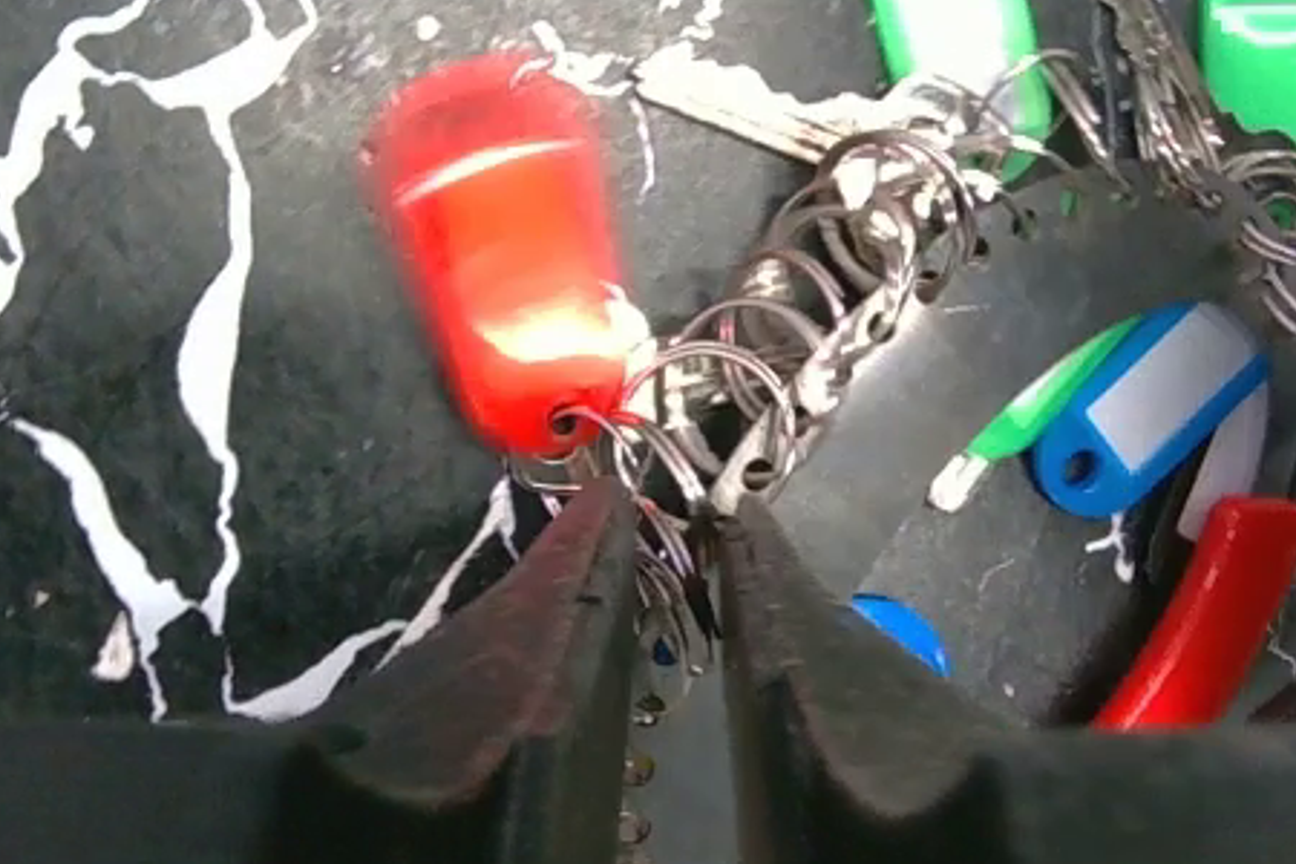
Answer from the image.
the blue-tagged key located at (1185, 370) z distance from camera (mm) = 184
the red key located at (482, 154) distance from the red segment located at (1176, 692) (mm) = 127
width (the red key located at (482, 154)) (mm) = 25
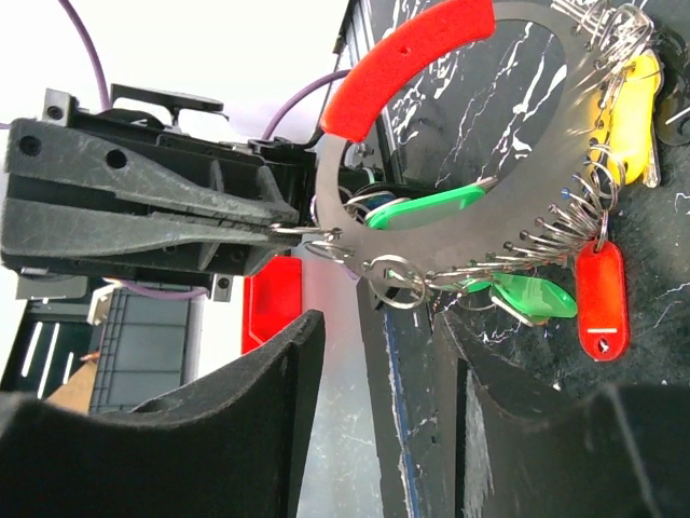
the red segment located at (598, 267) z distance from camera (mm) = 190
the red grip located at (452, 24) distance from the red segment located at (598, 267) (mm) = 110
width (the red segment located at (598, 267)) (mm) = 21
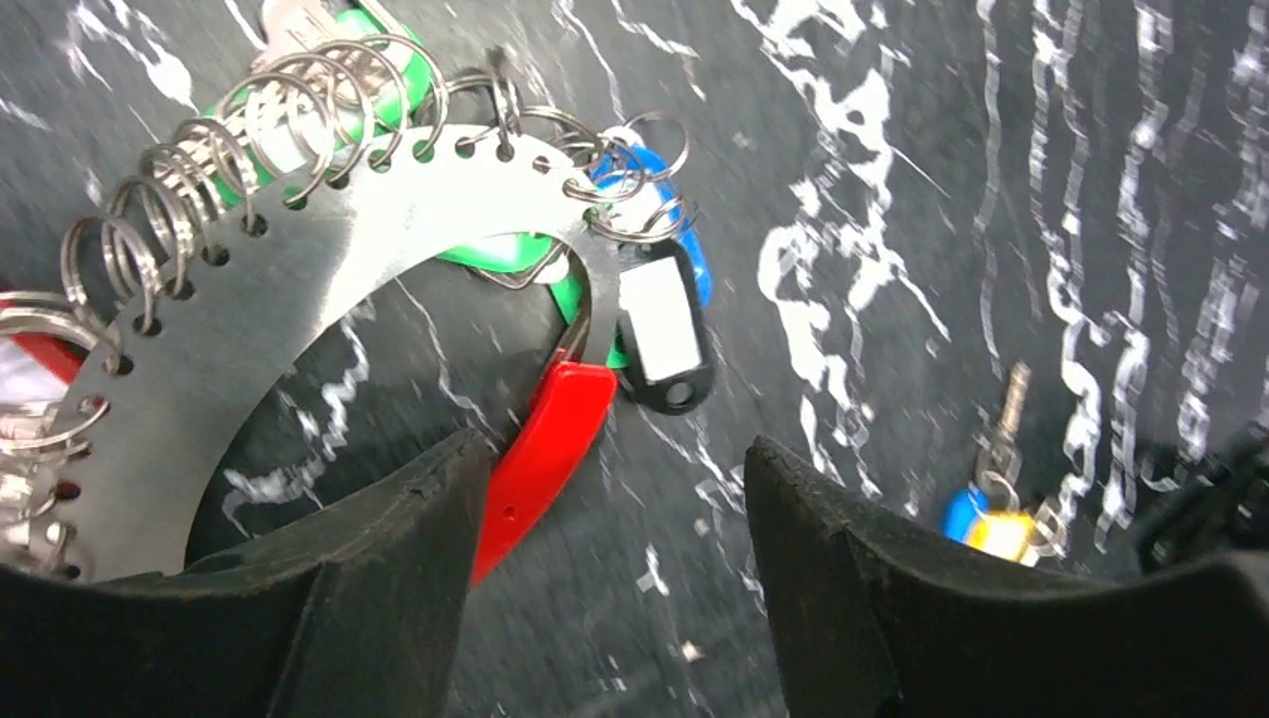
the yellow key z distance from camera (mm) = 267
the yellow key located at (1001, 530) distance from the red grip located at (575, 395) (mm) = 213
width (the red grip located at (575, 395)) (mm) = 17
